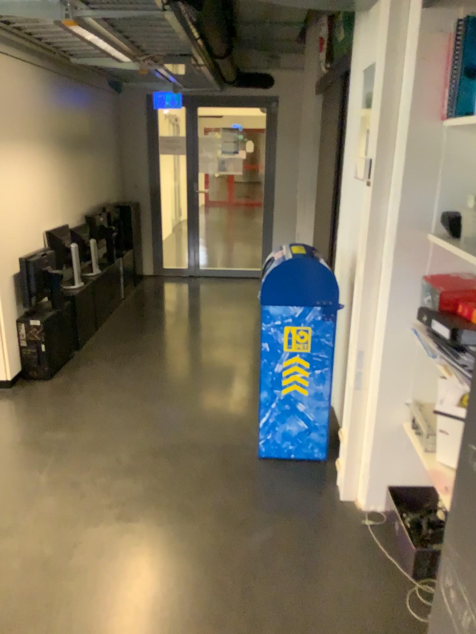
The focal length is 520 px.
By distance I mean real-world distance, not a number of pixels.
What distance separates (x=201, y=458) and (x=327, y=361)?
84cm

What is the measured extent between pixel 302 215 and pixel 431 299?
3.24 meters

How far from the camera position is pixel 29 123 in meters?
3.50

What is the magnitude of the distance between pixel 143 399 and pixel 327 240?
6.51ft

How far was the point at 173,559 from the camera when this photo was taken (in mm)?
2045

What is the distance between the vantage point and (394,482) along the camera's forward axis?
2275 millimetres

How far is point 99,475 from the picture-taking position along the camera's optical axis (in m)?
2.55

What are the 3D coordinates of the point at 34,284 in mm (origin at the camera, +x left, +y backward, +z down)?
(1395, -3578, -174)

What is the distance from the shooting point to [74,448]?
2.78 meters

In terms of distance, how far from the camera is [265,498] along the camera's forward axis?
2.42 metres

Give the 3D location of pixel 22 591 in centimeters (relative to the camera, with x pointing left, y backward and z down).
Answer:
(78, -188, 102)

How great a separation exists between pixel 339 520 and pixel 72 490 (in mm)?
1240

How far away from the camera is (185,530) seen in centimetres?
220

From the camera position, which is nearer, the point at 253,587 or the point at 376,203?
the point at 253,587

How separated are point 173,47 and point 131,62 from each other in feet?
1.63

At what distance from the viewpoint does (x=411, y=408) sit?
207 centimetres

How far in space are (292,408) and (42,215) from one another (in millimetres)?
2393

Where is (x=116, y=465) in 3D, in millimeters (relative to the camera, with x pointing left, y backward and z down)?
(611, -2633, 790)

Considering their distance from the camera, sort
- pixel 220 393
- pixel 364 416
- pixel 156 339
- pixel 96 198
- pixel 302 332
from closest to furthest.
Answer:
pixel 364 416 → pixel 302 332 → pixel 220 393 → pixel 156 339 → pixel 96 198

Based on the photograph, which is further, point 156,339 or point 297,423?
point 156,339

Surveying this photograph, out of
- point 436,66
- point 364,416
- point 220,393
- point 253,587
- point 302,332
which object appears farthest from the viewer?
point 220,393

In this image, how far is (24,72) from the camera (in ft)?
11.1
